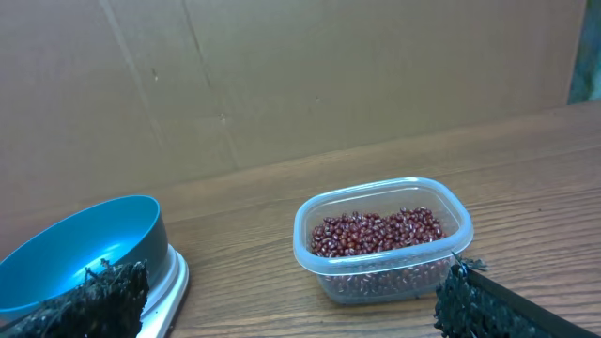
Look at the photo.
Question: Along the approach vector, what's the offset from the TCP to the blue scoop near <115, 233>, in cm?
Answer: 24.8 cm.

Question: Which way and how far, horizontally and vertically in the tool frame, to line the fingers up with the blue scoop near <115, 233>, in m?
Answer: 0.238 m left; 0.169 m down.

